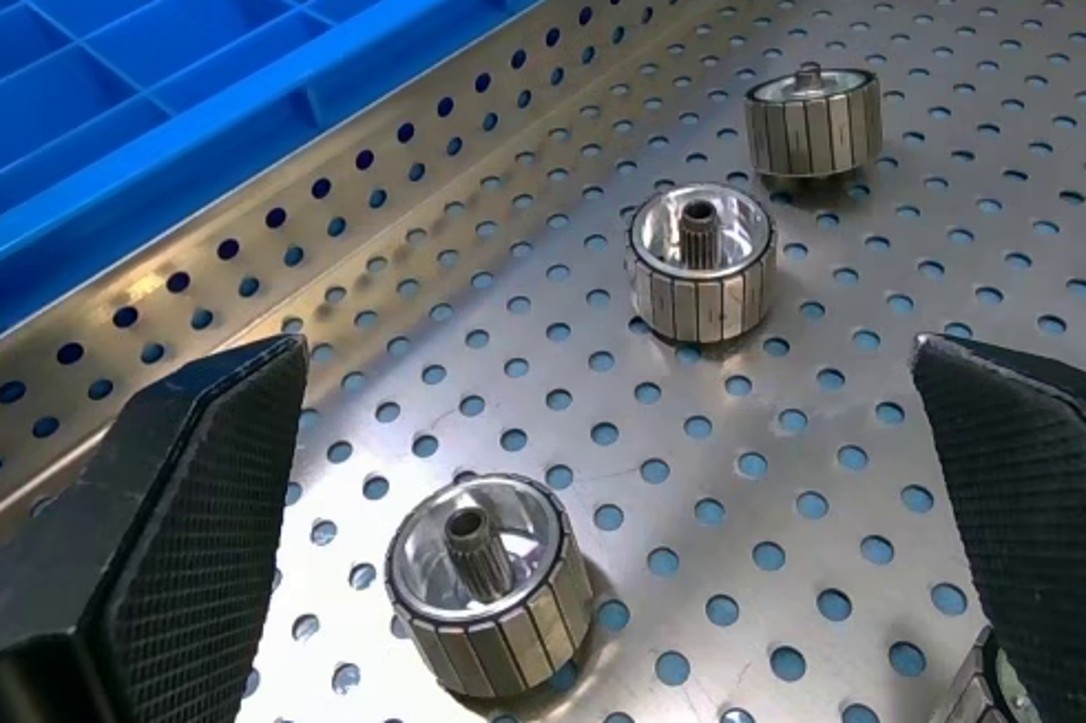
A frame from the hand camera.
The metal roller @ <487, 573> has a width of 0.032 m.
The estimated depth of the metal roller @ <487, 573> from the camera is 0.150 m.
